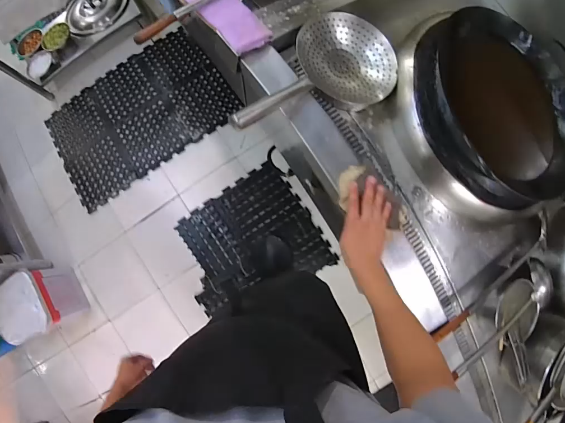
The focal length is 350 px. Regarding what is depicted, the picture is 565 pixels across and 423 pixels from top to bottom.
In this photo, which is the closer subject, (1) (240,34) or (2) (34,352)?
(1) (240,34)

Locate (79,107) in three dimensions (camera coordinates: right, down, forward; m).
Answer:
(-0.941, -0.518, 1.375)

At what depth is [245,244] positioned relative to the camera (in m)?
1.398

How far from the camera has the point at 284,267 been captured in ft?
4.312

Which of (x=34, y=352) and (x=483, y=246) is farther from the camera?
(x=34, y=352)

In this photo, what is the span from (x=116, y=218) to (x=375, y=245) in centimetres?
113.3

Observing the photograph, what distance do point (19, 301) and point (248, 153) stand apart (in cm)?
110.2

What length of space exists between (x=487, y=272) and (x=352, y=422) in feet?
2.299

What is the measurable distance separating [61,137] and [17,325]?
90.7 centimetres

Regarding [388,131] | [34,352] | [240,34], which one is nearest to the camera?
[240,34]

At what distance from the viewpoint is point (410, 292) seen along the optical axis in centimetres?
67.1

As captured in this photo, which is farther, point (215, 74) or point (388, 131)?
point (215, 74)

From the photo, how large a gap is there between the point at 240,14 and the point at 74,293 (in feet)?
4.351

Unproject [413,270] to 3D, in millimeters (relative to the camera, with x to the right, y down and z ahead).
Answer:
(278, 117, 679)

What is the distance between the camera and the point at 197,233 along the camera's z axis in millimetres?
1380

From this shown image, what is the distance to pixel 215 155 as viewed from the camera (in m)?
1.412

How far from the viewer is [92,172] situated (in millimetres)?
1364

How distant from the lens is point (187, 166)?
1.396 m

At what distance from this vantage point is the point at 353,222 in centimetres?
66.8

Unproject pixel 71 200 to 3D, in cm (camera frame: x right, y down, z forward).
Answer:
(-95.1, -6.5, 135.0)

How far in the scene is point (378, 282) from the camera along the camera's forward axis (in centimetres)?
61.1

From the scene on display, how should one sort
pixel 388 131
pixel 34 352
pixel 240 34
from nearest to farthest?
pixel 240 34
pixel 388 131
pixel 34 352

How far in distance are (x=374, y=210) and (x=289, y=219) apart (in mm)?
767
